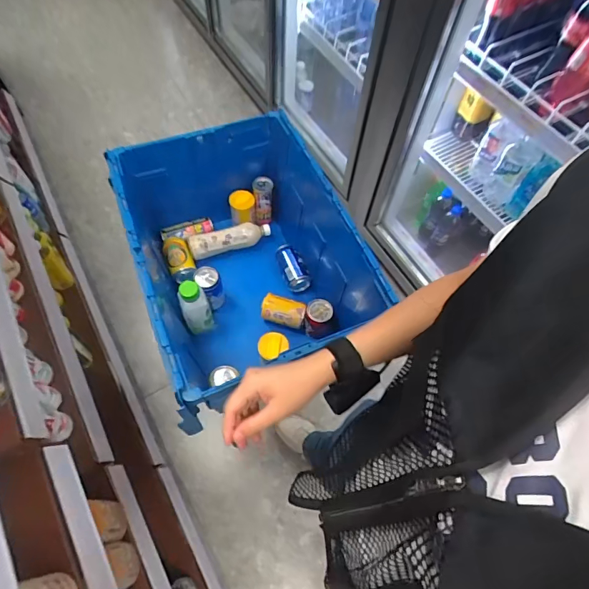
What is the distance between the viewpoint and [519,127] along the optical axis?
0.956m

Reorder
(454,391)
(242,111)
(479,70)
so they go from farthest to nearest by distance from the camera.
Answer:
(242,111) > (479,70) > (454,391)

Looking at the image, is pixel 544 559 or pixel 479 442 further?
pixel 479 442

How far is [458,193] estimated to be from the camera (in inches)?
49.07

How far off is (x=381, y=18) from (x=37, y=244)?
3.551ft

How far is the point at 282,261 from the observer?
102.6cm

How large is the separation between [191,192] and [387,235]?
2.204 feet

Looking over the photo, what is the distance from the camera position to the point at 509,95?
92.3 centimetres

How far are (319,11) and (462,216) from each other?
0.751 m

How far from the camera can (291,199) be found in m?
1.065

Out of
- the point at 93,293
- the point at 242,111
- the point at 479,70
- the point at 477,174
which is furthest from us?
the point at 242,111

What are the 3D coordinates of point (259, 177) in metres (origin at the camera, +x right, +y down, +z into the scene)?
(-0.088, -0.295, 1.054)

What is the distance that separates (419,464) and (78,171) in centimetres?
171.3

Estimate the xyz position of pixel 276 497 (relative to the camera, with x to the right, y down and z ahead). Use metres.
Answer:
(-0.054, 0.598, 1.227)

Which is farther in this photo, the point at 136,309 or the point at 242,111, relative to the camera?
the point at 242,111

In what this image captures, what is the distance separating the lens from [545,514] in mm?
204

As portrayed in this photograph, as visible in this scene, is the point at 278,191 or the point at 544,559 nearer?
the point at 544,559

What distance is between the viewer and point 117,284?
1547mm

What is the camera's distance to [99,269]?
1.514m

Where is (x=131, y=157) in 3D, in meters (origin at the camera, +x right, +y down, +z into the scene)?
(-0.355, -0.299, 0.912)

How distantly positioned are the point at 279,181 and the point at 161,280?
1.248 feet

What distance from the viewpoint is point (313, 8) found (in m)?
1.257

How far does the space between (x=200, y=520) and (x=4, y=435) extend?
0.747m
